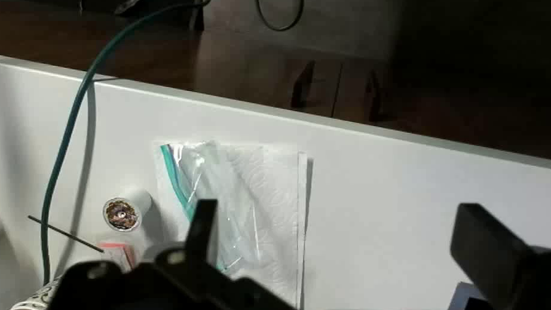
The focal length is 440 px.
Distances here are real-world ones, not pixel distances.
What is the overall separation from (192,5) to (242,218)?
3.058 feet

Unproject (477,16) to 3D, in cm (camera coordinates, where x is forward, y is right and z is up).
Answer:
(121.4, 53.7, 36.9)

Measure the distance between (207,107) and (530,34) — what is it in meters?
1.070

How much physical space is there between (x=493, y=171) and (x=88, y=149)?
46.1cm

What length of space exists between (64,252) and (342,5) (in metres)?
0.986

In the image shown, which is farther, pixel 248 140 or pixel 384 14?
pixel 384 14

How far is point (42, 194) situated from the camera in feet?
1.889

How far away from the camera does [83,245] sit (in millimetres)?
592

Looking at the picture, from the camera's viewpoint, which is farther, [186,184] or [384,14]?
[384,14]

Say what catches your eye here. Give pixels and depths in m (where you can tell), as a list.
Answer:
- slim dark stick [68, 235]: 0.590 m
- teal cable [72, 124]

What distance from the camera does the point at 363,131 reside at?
471mm

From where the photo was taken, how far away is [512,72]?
4.083ft

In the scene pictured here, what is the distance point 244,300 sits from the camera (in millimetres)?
91

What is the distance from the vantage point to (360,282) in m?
0.531

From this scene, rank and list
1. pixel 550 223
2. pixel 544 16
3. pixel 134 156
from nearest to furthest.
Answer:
pixel 550 223, pixel 134 156, pixel 544 16

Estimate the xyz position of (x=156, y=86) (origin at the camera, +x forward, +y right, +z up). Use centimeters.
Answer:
(50.8, -13.9, 7.9)

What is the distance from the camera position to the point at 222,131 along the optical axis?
495mm

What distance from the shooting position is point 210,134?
1.638 ft
